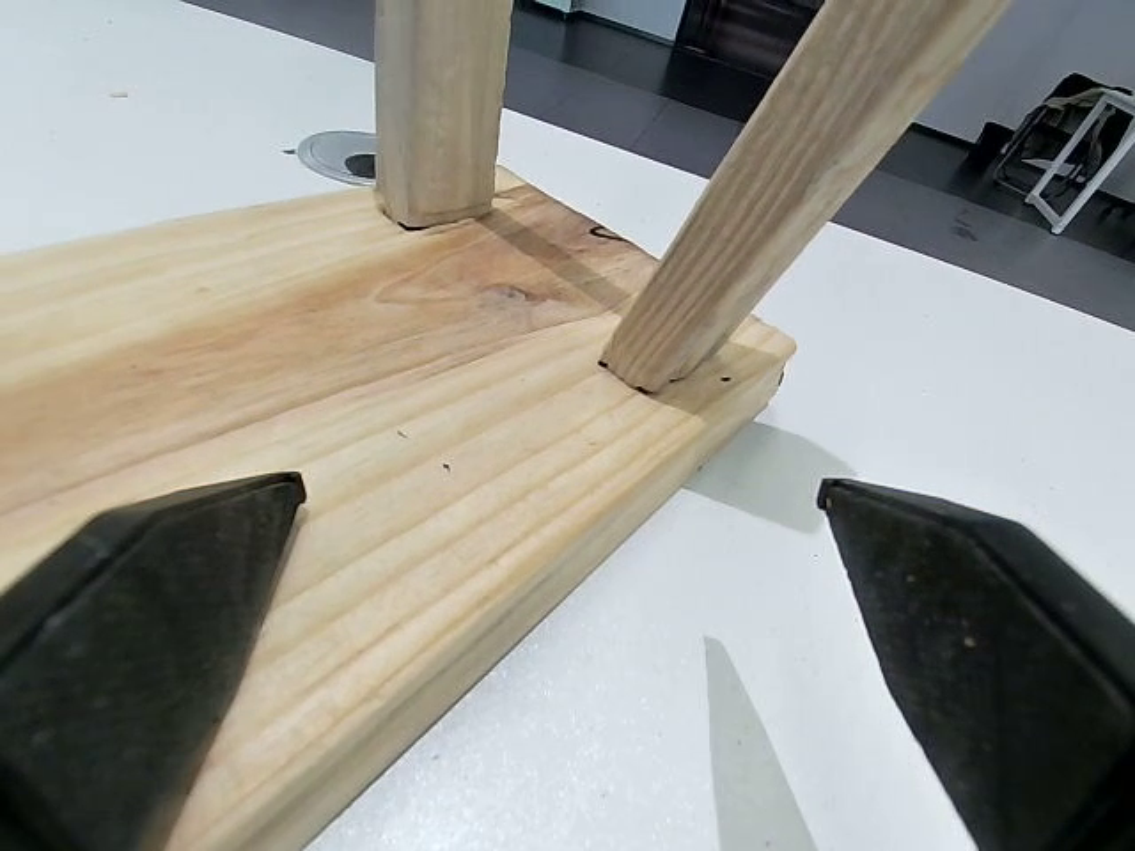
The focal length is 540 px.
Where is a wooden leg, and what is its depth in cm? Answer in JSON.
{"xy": [869, 62], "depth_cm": 9.3}
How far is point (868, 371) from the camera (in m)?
0.224
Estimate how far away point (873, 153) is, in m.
0.107
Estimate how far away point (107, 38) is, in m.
0.289
